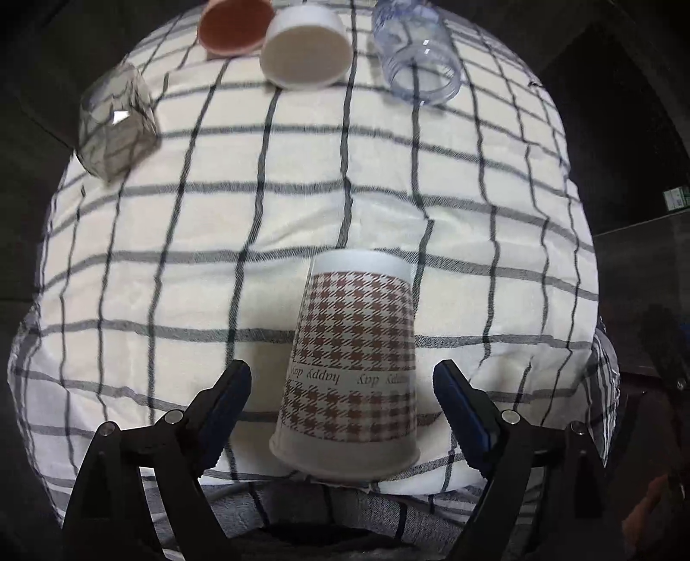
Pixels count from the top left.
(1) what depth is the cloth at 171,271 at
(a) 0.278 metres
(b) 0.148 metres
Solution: b
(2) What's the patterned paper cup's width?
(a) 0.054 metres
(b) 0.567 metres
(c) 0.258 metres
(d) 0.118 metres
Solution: a
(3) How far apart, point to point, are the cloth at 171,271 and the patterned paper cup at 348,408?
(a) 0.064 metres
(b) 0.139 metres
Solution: b
